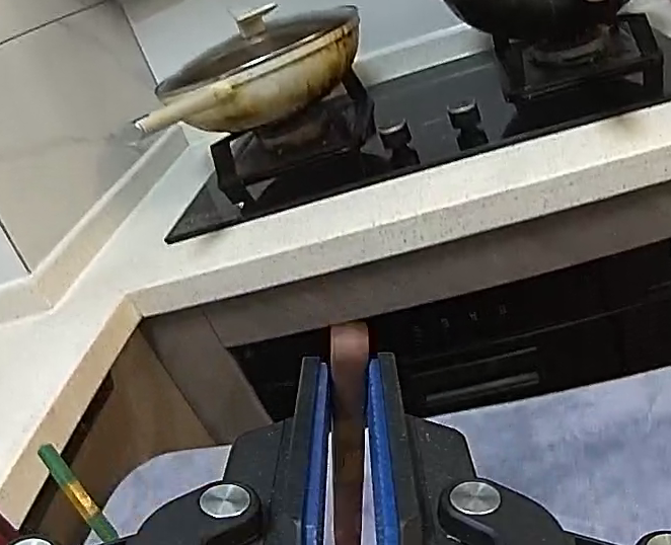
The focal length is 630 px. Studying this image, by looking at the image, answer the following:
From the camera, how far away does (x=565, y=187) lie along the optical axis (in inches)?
23.98

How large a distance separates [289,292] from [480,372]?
261mm

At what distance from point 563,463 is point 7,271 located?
29.11 inches

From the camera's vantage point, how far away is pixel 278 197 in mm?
822

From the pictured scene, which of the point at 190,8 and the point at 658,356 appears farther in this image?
the point at 190,8

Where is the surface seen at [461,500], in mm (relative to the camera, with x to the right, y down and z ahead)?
(16, 30, 78)

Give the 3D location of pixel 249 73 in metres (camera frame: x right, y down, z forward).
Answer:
(-0.110, -0.252, 0.766)

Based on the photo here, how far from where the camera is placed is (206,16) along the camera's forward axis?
3.743ft

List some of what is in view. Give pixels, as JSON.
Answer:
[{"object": "brown chopstick", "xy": [348, 515]}]

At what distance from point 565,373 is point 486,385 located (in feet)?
0.340

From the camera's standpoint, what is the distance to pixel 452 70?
1.015 metres

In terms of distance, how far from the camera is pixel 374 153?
820mm

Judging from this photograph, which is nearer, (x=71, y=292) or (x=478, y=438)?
(x=478, y=438)

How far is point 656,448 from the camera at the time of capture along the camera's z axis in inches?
14.48

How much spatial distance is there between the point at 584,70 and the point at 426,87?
0.286 meters

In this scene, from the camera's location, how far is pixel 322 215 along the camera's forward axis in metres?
0.733

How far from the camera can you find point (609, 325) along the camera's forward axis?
713 millimetres

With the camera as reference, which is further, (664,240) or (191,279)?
(191,279)
